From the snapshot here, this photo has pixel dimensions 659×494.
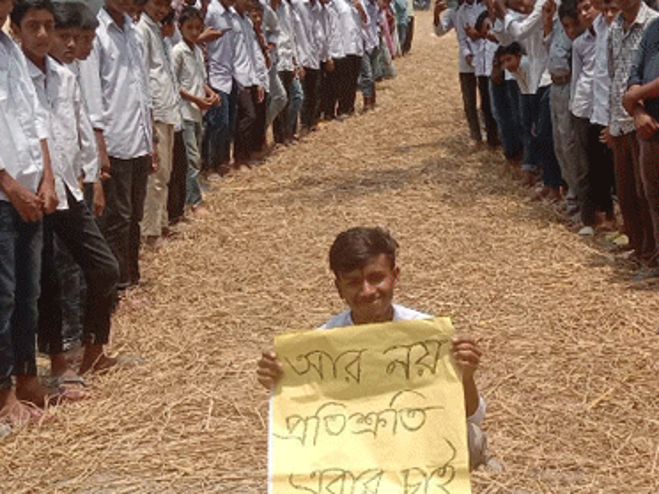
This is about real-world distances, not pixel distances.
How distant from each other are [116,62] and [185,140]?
115 inches

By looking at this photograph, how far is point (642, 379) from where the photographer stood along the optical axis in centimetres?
585

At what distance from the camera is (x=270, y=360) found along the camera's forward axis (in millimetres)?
3538

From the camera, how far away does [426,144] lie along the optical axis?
14918 millimetres

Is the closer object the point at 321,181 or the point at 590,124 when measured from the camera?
the point at 590,124

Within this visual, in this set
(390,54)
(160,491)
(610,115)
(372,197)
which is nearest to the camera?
(160,491)

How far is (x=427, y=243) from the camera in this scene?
927cm

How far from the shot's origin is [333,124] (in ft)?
58.2

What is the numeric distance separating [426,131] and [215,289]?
27.3 ft

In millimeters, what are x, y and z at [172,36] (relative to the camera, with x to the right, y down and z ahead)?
(-1278, -1719, 10238)

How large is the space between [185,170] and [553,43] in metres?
3.07

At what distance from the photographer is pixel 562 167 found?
31.9ft

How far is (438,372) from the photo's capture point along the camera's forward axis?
3554 millimetres

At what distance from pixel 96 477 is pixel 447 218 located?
5.74 metres

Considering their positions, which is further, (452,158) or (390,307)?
(452,158)

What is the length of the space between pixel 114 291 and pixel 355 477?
2.90m

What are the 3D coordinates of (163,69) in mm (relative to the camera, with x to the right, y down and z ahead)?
(-1170, -1252, 8870)

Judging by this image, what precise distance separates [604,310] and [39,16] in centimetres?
347

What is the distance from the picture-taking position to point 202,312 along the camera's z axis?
7600 millimetres

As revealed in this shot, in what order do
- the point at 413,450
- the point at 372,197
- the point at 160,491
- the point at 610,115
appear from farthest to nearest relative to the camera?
the point at 372,197 → the point at 610,115 → the point at 160,491 → the point at 413,450

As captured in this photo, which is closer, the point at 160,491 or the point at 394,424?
the point at 394,424

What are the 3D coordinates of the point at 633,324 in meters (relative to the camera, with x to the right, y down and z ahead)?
(1.65, 0.42, 6.74)

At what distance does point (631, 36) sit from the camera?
7.81m
